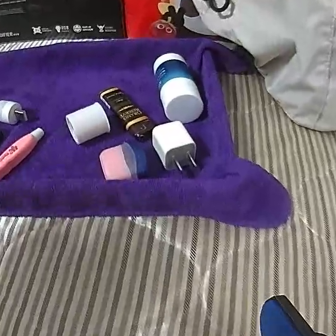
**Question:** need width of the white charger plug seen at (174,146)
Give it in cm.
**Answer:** 3.0

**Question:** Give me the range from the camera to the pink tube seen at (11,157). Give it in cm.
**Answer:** 27.5

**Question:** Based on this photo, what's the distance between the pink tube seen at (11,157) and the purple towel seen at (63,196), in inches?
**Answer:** 3.1

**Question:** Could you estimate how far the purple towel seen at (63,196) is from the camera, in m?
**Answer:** 0.232

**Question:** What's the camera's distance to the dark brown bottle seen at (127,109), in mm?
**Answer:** 297

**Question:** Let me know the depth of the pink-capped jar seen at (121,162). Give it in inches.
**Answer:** 9.9

